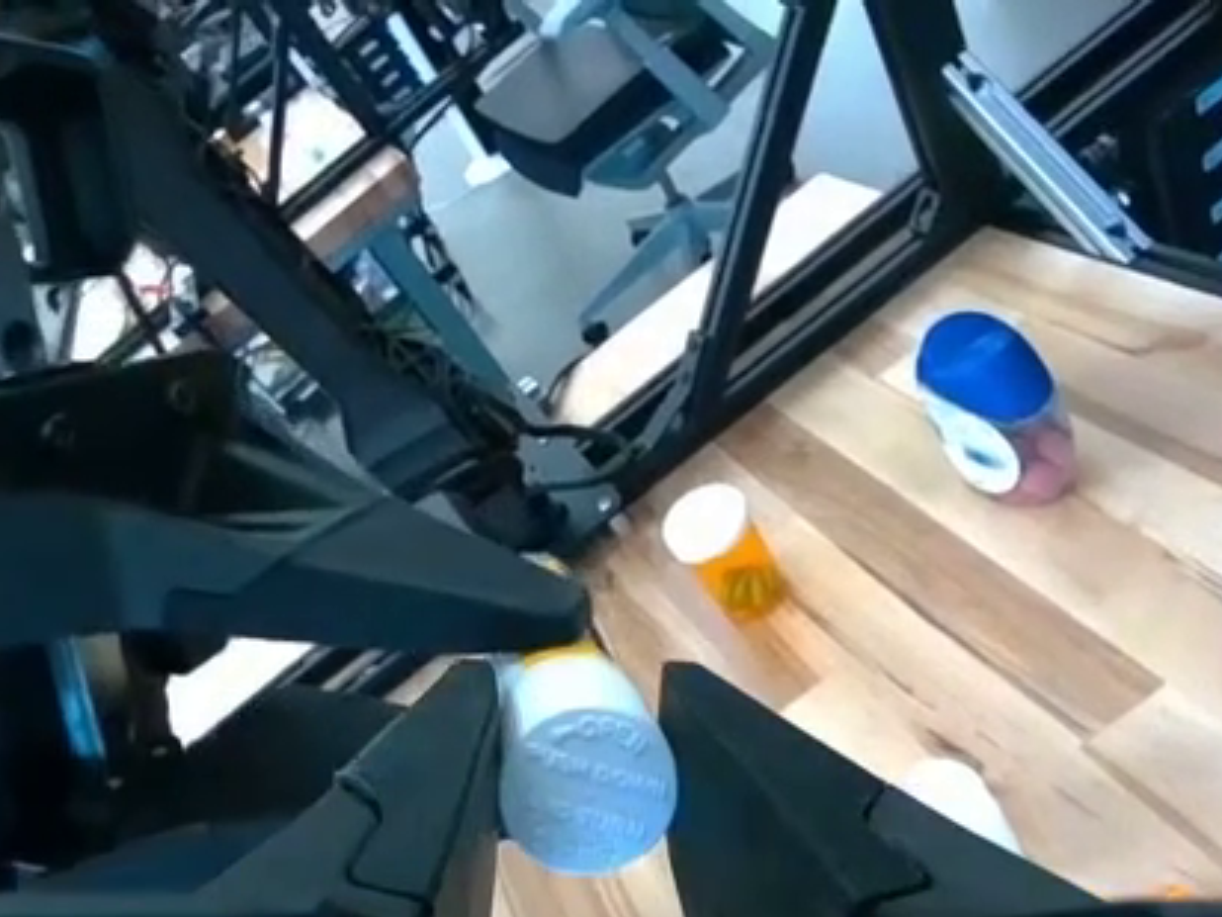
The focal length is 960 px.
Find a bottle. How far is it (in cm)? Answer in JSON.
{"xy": [992, 399], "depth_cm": 43.0}
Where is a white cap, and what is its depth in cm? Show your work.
Pixel: (701, 529)
Edges: (665, 543), (744, 503)
Apparent size = √((744 − 665)² + (543 − 503)²) = 89 px
Actual size ≈ 4.6 cm
Depth = focal length × actual size ÷ apparent size = 960 × 4.6 ÷ 89 = 49.6 cm
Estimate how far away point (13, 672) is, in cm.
15.1
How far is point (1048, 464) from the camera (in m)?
0.450
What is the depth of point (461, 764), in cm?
7.8
